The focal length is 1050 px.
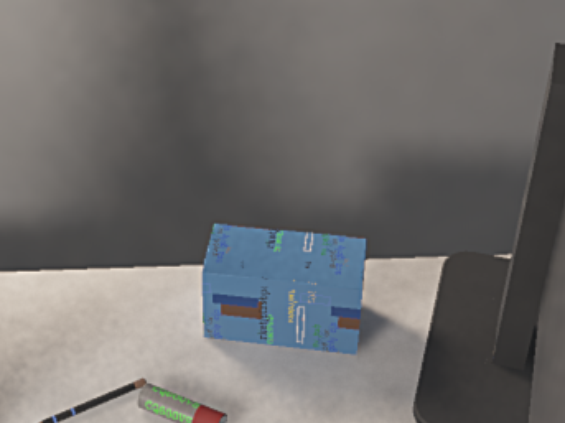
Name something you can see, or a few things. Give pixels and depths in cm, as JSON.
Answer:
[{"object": "battery", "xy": [182, 410], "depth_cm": 82.2}, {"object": "pencil", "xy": [89, 404], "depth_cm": 83.9}, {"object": "box", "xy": [284, 288], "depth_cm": 86.1}]

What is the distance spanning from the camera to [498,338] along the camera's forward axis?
2.838ft

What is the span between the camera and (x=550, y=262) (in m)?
0.81

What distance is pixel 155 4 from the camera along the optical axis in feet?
3.64

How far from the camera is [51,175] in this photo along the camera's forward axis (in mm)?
1239

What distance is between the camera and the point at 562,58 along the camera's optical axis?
0.74 metres

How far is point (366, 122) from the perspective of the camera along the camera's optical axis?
123.2cm

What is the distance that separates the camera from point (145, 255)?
1.33 m

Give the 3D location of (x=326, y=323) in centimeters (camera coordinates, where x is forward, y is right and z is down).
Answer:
(88.0, 3.6, 9.2)

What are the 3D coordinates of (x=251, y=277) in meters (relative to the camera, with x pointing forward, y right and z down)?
(0.858, -0.026, 0.053)

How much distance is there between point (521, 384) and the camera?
868 millimetres
